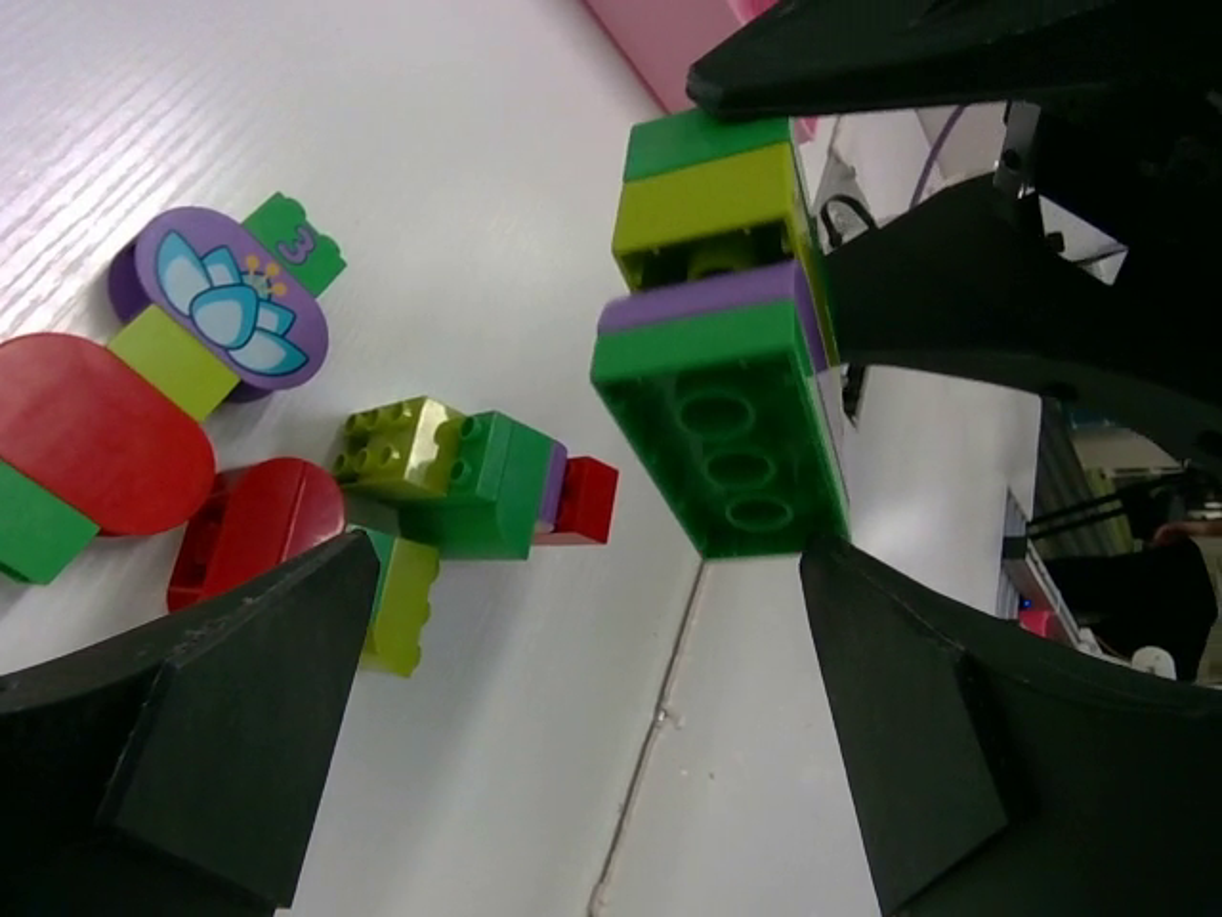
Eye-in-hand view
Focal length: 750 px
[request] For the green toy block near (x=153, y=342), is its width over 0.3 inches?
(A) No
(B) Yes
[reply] (B)
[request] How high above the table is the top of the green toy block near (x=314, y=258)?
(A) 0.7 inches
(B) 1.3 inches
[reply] (B)
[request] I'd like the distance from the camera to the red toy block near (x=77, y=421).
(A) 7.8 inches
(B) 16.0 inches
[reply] (A)
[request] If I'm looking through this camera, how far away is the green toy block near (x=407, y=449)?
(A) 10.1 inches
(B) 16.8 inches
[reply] (A)
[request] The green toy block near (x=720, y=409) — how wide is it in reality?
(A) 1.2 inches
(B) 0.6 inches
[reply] (A)
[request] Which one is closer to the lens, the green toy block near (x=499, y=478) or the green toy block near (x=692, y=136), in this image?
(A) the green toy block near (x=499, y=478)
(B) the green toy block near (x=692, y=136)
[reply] (B)
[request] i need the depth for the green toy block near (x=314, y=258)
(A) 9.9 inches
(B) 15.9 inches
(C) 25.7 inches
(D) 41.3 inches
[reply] (A)
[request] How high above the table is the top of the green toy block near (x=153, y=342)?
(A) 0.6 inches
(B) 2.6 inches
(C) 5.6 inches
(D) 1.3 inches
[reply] (D)
